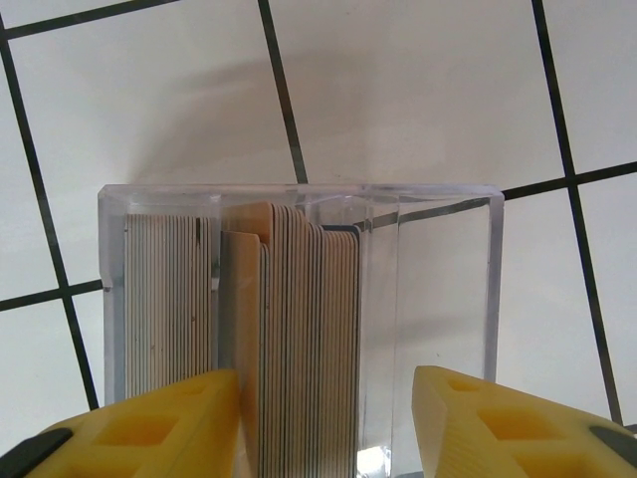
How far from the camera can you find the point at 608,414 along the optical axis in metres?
0.152

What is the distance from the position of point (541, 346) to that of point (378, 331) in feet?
0.209

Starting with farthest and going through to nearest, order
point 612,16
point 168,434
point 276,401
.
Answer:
point 612,16 > point 276,401 > point 168,434

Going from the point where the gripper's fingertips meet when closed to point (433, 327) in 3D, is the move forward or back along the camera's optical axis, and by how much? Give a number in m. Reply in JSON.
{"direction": "forward", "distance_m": 0.058}

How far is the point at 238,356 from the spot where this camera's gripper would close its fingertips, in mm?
22

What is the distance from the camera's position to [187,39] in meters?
0.147

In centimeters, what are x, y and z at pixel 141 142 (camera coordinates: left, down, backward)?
(6.7, -3.8, -14.9)

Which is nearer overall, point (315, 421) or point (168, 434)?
point (168, 434)

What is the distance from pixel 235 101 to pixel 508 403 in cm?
13.1

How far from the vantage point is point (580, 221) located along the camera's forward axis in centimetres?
14.9

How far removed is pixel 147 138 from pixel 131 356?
0.088 metres

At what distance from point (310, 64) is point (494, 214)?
9.0 centimetres

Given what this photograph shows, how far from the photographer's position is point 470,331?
151 mm

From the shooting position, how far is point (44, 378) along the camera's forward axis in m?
0.154

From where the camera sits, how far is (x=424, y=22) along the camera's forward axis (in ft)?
0.478

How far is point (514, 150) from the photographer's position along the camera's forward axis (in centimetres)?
14.8

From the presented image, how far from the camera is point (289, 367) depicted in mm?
87

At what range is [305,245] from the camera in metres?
0.087

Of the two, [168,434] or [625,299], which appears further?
[625,299]

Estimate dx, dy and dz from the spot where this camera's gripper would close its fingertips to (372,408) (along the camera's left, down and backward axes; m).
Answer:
(-0.019, 0.030, -0.060)

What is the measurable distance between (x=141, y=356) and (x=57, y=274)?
8.3cm

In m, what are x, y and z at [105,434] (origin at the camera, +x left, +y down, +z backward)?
(0.035, 0.031, -0.063)

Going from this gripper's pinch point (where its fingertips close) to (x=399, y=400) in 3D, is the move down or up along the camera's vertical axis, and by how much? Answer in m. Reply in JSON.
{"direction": "down", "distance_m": 0.027}

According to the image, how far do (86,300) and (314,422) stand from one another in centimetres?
11.0

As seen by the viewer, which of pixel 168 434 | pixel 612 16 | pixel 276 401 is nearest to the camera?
pixel 168 434

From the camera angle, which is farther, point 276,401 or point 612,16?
point 612,16

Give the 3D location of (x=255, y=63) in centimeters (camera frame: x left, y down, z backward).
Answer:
(2.4, -6.8, -14.7)
